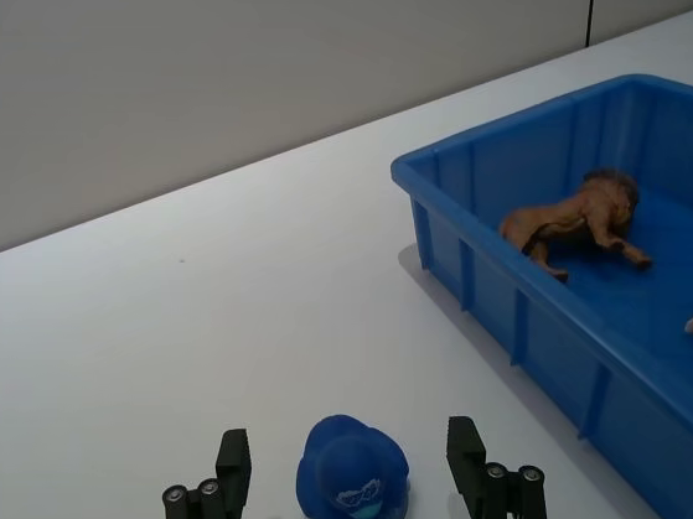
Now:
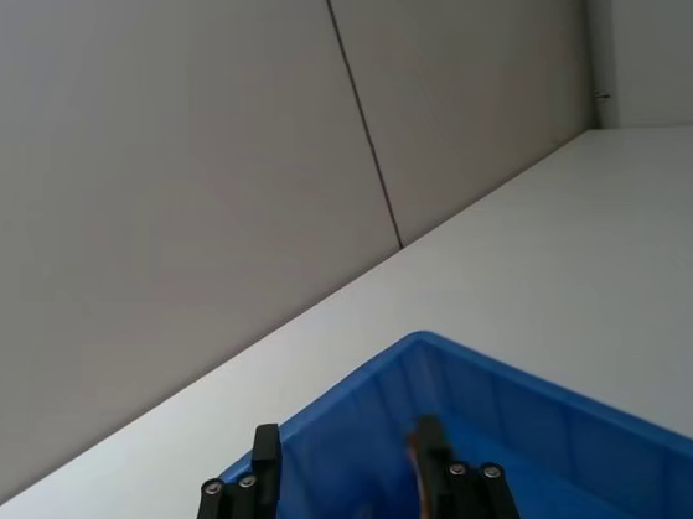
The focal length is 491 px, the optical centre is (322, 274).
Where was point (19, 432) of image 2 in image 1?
[180, 128]
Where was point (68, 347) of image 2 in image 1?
[237, 54]
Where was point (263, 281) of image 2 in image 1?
[432, 43]
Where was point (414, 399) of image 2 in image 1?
[600, 151]
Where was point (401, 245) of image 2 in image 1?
[587, 43]
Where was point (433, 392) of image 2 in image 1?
[621, 150]
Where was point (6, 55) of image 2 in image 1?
out of view
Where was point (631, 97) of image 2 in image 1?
out of view
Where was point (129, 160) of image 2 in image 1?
out of view
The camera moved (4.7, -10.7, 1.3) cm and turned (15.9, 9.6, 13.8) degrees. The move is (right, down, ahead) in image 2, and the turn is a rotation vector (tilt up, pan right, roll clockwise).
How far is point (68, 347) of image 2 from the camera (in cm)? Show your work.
Same point in image 1: (237, 54)
Lens distortion: small
With the camera's turn undone = (237, 54) rotated by (-15.9, -9.6, -13.8) degrees = (125, 230)
Parallax in y = 230 - 347 = -117 px
Pixels from centre = 230 - 274 = -44 px
Depth = (focal length × move down - pixels from centre × move ahead) / parallax = (491 × (-10.7) - (-44) × 1.3) / (-117) = (-5253.7 - (-57.2)) / (-117) = -5196.5 / (-117) = 44.4 cm
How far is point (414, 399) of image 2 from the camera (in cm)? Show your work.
Same point in image 1: (600, 151)
Lens distortion: small
With the camera's turn undone = (600, 151) rotated by (-15.9, -9.6, -13.8) degrees = (474, 246)
Parallax in y = 246 - 399 = -153 px
Pixels from centre = 246 - 274 = -28 px
Depth = (focal length × move down - pixels from centre × move ahead) / parallax = (491 × (-10.7) - (-28) × 1.3) / (-153) = (-5253.7 - (-36.4)) / (-153) = -5217.3 / (-153) = 34.1 cm
